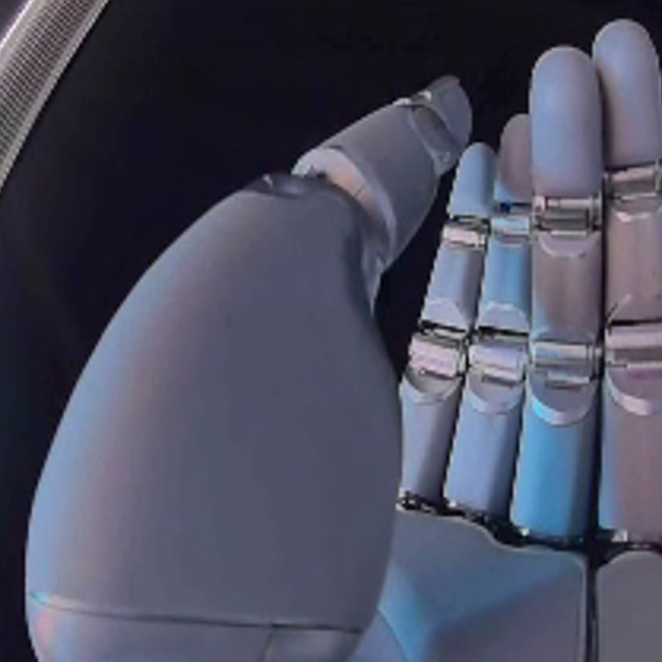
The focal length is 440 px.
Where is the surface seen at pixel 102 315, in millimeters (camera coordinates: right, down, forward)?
(-457, -15, 801)

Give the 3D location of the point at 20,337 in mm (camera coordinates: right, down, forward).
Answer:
(-753, 34, 902)

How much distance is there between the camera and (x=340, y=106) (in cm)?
70.8

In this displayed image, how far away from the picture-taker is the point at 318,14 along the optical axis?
0.797 metres

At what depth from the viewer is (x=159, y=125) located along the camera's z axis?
89.6 centimetres

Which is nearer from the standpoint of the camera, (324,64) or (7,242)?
(324,64)

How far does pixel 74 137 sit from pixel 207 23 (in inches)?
18.33

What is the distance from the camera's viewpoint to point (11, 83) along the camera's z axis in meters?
1.122

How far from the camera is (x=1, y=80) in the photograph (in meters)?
1.102

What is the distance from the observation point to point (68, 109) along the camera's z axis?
3.656ft

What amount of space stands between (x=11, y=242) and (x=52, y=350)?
0.421m

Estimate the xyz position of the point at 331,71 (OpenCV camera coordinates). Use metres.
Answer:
(-0.003, -0.384, 0.738)

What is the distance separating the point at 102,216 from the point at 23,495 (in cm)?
52.2

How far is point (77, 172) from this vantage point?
98.5cm

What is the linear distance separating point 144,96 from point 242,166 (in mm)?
429

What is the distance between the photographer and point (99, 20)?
123.3 centimetres

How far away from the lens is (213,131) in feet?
2.680

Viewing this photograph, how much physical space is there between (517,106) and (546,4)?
7.73 inches

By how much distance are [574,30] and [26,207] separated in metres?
1.382
